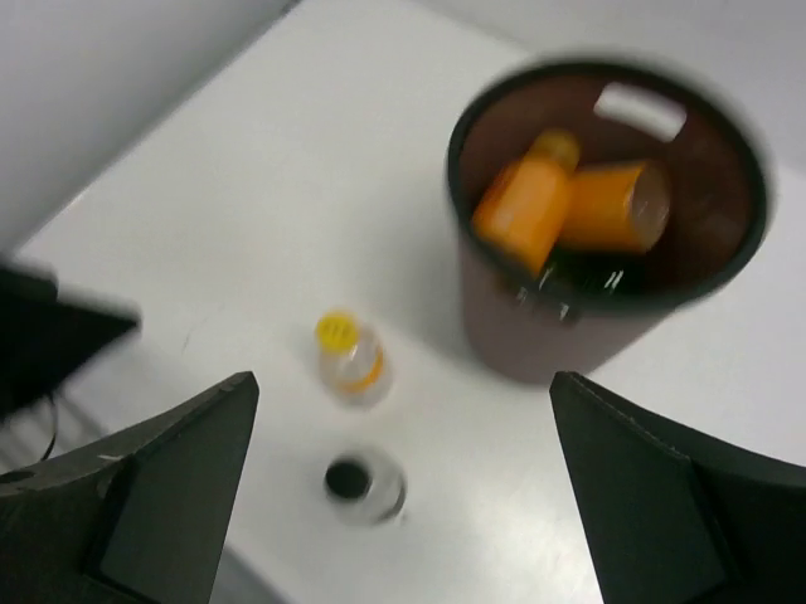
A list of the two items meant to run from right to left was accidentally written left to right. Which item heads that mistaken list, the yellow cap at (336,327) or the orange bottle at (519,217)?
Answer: the yellow cap
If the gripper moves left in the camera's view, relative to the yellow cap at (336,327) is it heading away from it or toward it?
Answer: toward it
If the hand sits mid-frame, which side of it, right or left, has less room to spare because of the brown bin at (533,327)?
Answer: right
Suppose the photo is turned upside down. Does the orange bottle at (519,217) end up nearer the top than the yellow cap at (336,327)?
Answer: no
